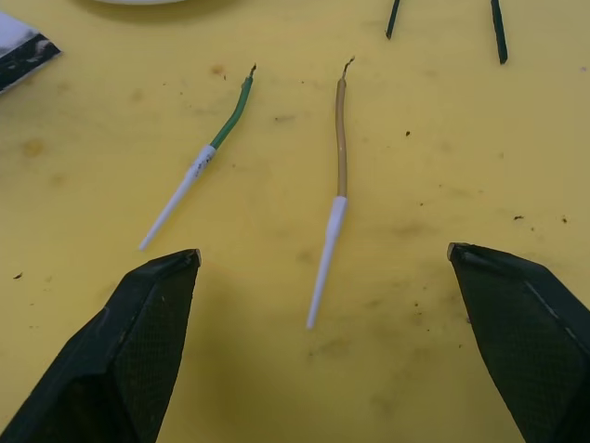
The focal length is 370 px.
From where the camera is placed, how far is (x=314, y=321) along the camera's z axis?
0.346 ft

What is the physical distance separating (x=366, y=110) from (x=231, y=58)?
0.07 meters

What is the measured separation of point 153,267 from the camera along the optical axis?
8.1 centimetres

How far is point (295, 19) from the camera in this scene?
0.577 ft

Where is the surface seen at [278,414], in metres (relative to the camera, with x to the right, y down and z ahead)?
(-0.004, 0.050, 0.092)

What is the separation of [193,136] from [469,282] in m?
0.11

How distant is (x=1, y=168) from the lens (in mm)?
130

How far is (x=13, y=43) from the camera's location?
0.15 m

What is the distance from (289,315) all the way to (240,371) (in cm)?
2.0

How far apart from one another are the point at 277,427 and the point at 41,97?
155 millimetres

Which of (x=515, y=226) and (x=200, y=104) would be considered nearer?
(x=515, y=226)

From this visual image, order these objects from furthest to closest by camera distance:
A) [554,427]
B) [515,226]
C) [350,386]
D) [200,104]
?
1. [200,104]
2. [515,226]
3. [350,386]
4. [554,427]

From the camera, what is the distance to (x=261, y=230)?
0.12 metres

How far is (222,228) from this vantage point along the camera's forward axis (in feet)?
0.39

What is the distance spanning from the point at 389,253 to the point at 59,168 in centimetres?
12.1

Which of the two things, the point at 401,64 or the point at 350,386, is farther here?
the point at 401,64

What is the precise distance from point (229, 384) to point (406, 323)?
53mm

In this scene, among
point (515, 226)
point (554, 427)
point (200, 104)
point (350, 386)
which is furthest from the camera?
point (200, 104)

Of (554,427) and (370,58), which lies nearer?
(554,427)

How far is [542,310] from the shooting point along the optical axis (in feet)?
0.22

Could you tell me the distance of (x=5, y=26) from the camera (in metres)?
0.16

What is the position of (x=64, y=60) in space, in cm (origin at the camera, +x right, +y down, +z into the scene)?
(-10.2, -7.1, 15.8)

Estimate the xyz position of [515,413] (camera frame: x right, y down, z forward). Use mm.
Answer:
(46, 40, 75)
